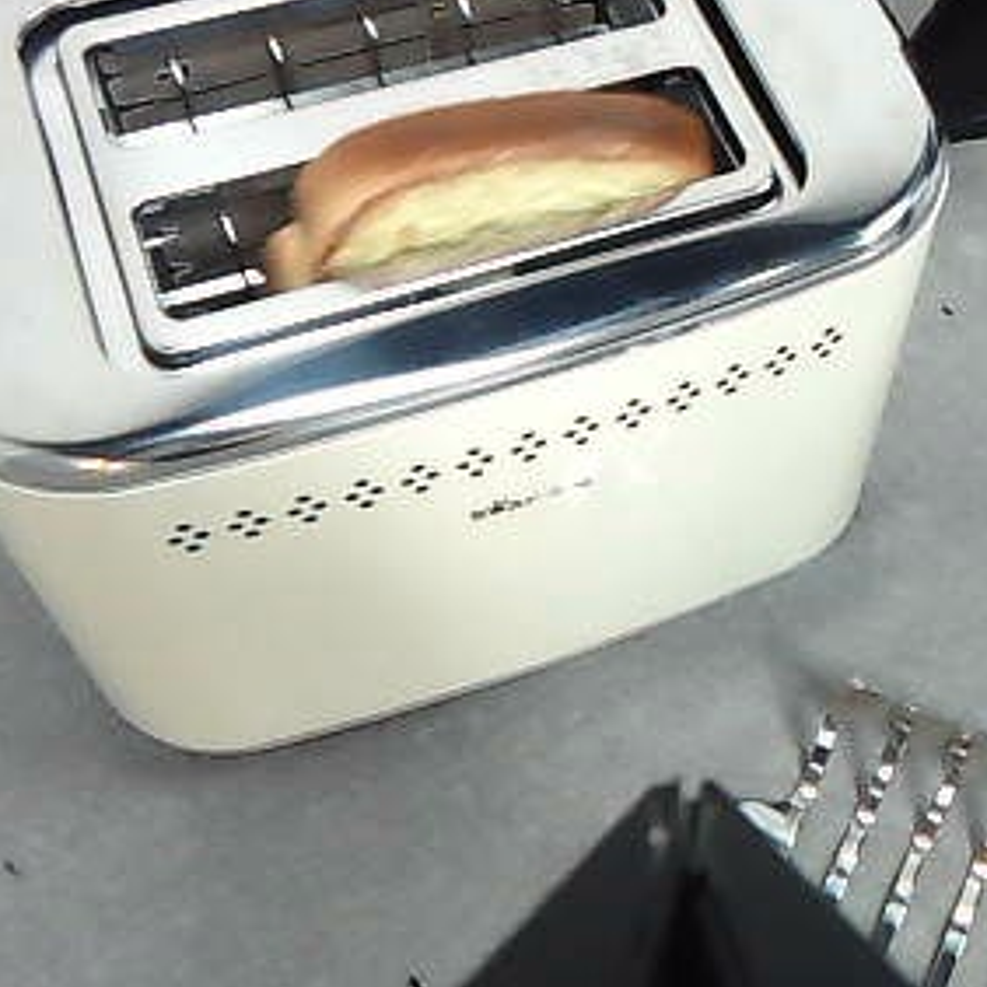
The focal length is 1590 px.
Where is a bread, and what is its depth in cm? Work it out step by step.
Pixel: (467, 180)
Endpoints: (288, 225), (698, 123)
Apparent span = √((698 - 288)² + (225 - 123)²) = 422 px
Physical span ≈ 10.0 cm
Depth = focal length · physical span / apparent span = 1590 · 10.0 / 422 = 37.7 cm
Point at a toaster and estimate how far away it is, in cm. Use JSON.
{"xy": [320, 509], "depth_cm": 36.0}
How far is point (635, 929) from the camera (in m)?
0.102
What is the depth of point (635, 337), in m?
0.353
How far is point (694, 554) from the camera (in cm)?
45.9
